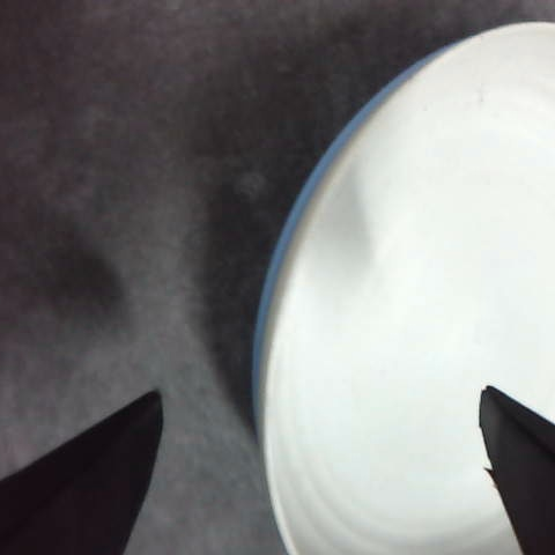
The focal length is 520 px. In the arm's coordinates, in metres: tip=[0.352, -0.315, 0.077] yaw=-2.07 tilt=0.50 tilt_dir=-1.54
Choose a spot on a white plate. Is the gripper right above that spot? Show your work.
White plate: at (485, 234)
Going straight down, the gripper lands at: (278, 368)
Offset right in the image ≈ 0.082 m
Offset up in the image ≈ 0.037 m
Image right, in the arm's axes = (cos(yaw), sin(yaw)) = (cos(-2.07), sin(-2.07)) = (-0.479, -0.878)
Image up, in the arm's axes = (-sin(yaw), cos(yaw)) = (0.878, -0.479)
Move = offset right * image right + offset up * image up = 0.082 * (-0.479, -0.878) + 0.037 * (0.878, -0.479) = (-0.007, -0.090) m
Goal = tip + move = (0.352, -0.315) + (-0.007, -0.090) = (0.345, -0.405) m
Distance to move = sqrt((-0.007)^2 + (-0.090)^2) = 0.090 m
Lined up (within 0.02 m)? 0.090 >= 0.02, so no
